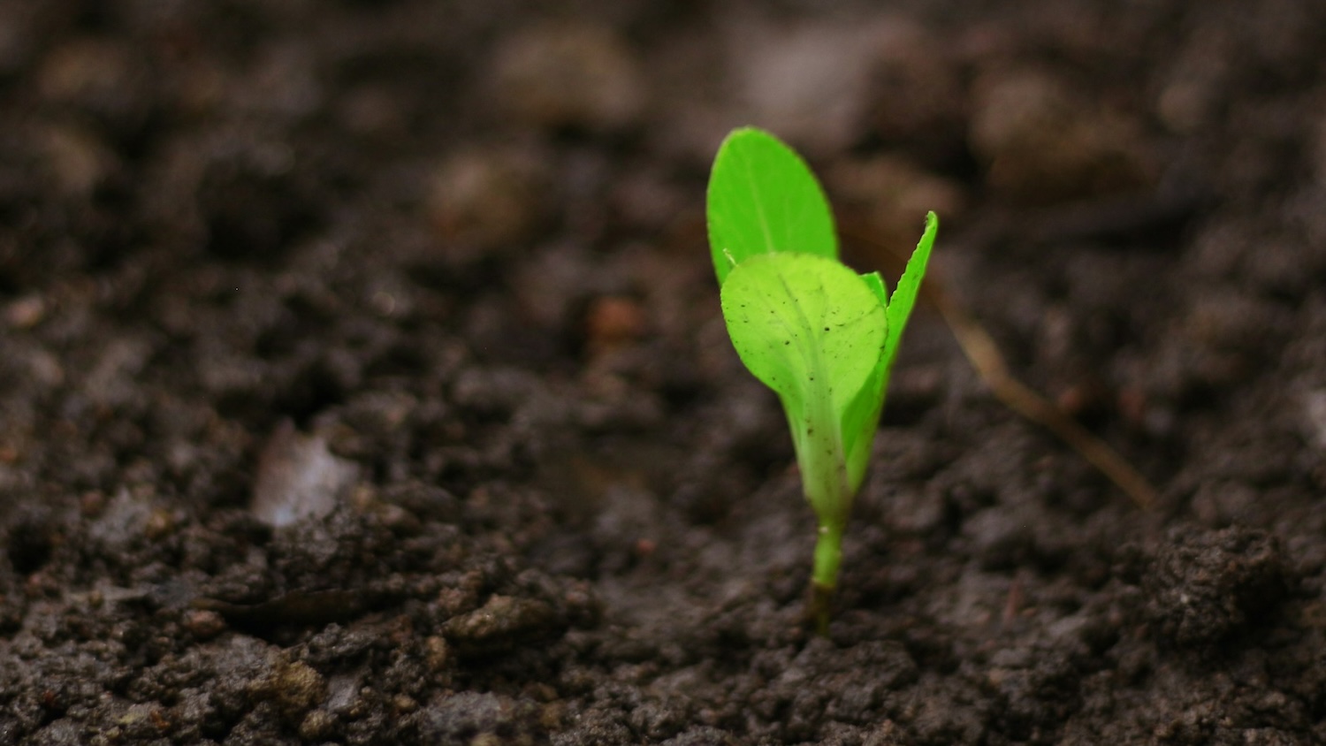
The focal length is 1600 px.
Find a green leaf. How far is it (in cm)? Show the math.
Location: (880, 376)
Edges: (853, 490), (933, 212)
Apparent size = √((933 − 853)² + (490 − 212)²) = 289 px
Actual size ≈ 2.2 cm
Depth = focal length × actual size ÷ apparent size = 1600 × 2.2 ÷ 289 = 12.2 cm
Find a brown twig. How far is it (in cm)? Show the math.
Location: (1028, 396)
Edges: (845, 232), (1150, 505)
Apparent size = √((1150 − 845)² + (505 − 232)²) = 409 px
Actual size ≈ 3.9 cm
Depth = focal length × actual size ÷ apparent size = 1600 × 3.9 ÷ 409 = 15.3 cm
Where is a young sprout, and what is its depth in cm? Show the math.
Location: (806, 326)
Edges: (763, 132), (826, 628)
Apparent size = √((826 − 763)² + (628 − 132)²) = 500 px
Actual size ≈ 3.8 cm
Depth = focal length × actual size ÷ apparent size = 1600 × 3.8 ÷ 500 = 12.2 cm
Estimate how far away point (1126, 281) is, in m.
0.164
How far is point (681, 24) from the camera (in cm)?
20.9
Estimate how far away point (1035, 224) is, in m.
0.173
